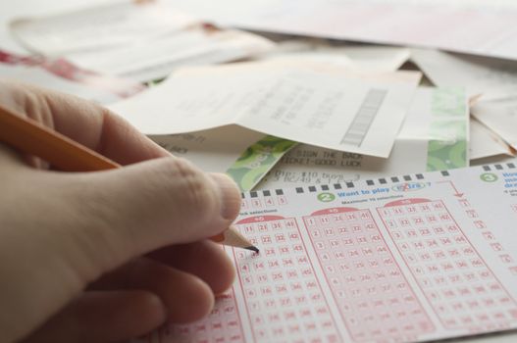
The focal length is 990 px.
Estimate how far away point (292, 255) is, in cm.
34.3
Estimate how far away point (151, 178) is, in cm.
29.3
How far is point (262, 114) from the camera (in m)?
0.440
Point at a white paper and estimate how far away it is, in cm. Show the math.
Location: (279, 105)
Edge pixels: (114, 105), (405, 111)
Size in pixels = √((405 - 114)² + (111 - 105)²) = 291 px
Real size ≈ 13.5 cm
Distance = focal length × real size / size in pixels = 990 × 13.5 / 291 = 45.9 cm
